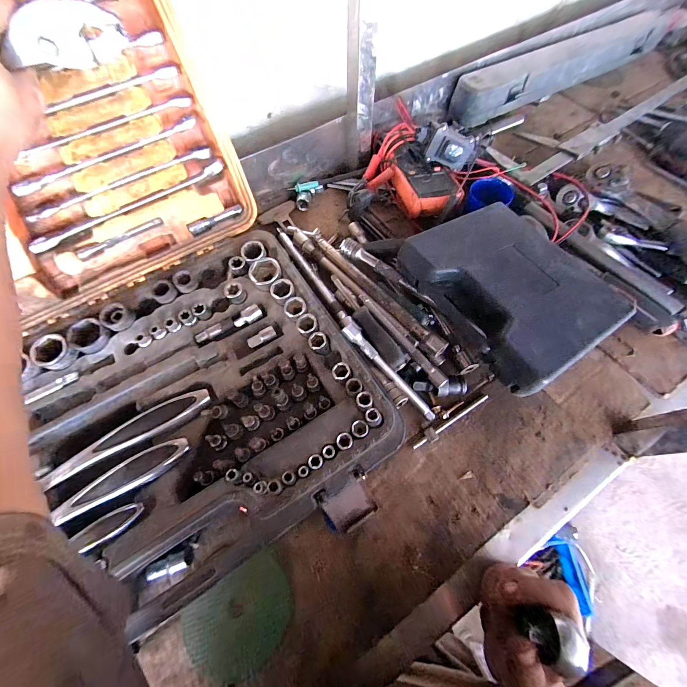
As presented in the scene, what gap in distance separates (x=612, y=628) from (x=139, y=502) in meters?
1.91

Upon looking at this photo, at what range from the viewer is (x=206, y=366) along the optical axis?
0.36 metres

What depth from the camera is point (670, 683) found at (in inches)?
47.80

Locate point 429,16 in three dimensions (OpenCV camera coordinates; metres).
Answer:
(0.325, -1.236, 1.112)

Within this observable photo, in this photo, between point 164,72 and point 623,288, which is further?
point 623,288

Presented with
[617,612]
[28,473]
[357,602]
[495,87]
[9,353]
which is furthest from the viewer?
[617,612]

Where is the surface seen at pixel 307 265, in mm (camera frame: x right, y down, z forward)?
(-54, -115, 434)

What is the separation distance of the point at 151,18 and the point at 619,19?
2.864 ft

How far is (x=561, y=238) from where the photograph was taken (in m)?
0.44

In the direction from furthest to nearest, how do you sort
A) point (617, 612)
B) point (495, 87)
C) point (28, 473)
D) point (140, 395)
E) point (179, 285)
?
point (617, 612) → point (495, 87) → point (179, 285) → point (140, 395) → point (28, 473)

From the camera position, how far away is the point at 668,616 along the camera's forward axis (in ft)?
4.18

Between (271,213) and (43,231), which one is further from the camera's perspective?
(271,213)

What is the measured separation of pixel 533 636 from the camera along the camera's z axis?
0.21 metres

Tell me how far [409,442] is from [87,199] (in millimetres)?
476

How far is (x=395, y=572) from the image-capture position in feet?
1.00

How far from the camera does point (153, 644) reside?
0.28 metres

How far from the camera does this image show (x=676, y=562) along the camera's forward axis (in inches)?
53.47

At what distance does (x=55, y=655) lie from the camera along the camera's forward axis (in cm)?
13.7

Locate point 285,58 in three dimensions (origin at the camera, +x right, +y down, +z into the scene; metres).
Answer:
(-0.093, -0.455, 0.470)

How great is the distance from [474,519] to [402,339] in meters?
0.21

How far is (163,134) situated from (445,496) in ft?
1.72

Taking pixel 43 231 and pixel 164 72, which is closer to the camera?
pixel 164 72

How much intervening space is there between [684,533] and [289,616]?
6.796 feet
